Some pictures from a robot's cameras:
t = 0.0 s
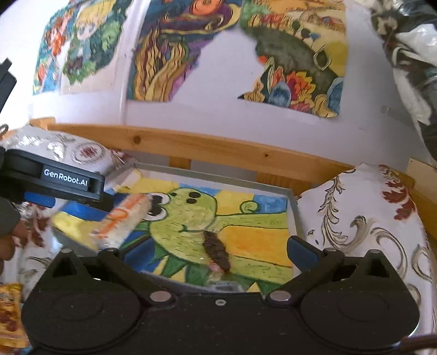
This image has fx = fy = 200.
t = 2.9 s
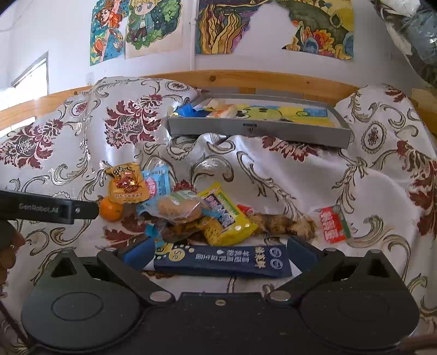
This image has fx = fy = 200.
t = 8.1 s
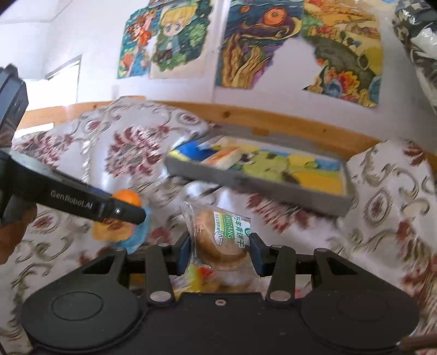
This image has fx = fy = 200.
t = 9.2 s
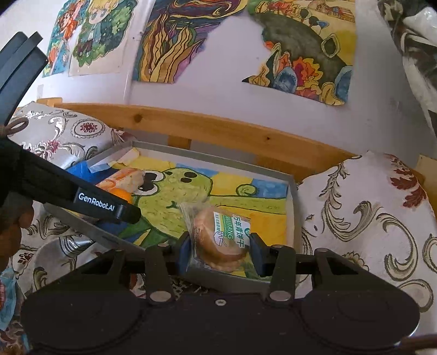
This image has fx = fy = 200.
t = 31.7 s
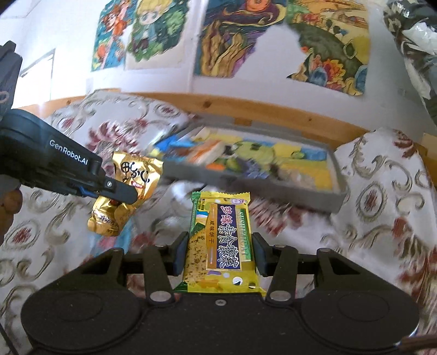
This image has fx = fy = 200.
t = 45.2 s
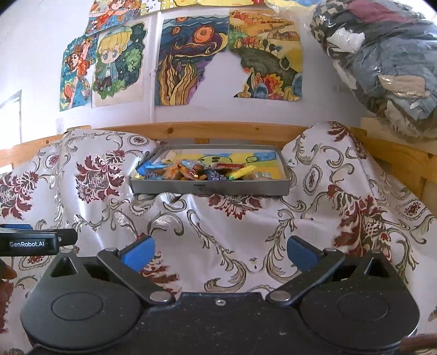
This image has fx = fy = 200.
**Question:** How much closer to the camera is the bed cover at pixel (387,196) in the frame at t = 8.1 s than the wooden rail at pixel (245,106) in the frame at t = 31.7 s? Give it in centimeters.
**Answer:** 28.2 centimetres

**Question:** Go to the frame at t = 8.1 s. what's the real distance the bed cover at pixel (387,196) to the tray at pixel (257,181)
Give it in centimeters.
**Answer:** 21.7 centimetres

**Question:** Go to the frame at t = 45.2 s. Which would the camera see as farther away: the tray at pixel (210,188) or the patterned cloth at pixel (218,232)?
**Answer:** the tray

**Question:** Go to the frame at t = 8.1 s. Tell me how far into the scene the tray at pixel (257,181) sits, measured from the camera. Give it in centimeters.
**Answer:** 32.3 centimetres

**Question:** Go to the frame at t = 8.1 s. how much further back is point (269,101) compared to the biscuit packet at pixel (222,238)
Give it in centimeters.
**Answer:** 44.8 centimetres

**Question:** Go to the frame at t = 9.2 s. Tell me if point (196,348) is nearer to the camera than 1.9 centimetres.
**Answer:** no

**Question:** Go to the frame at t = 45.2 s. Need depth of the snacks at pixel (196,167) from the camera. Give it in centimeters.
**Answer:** 46.7 centimetres

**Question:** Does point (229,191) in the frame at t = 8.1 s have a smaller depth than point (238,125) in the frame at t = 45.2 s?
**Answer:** yes

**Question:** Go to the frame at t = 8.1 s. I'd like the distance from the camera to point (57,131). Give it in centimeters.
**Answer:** 40.1 centimetres

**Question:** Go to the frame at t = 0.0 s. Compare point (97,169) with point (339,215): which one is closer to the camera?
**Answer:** point (339,215)

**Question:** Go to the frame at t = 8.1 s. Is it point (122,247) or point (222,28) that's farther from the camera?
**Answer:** point (222,28)

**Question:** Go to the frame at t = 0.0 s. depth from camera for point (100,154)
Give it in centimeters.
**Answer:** 37.7 centimetres

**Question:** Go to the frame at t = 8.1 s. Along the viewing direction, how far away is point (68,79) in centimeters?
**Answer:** 101.7 centimetres

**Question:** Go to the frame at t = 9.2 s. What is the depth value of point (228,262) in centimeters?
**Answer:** 12.6 centimetres

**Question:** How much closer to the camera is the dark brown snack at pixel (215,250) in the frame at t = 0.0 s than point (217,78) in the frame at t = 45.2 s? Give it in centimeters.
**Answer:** 37.7 centimetres

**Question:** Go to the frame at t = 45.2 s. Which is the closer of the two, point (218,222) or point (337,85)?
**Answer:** point (218,222)

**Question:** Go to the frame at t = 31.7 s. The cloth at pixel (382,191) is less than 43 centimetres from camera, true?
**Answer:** yes

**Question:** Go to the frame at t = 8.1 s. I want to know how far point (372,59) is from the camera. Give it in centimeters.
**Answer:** 39.1 centimetres

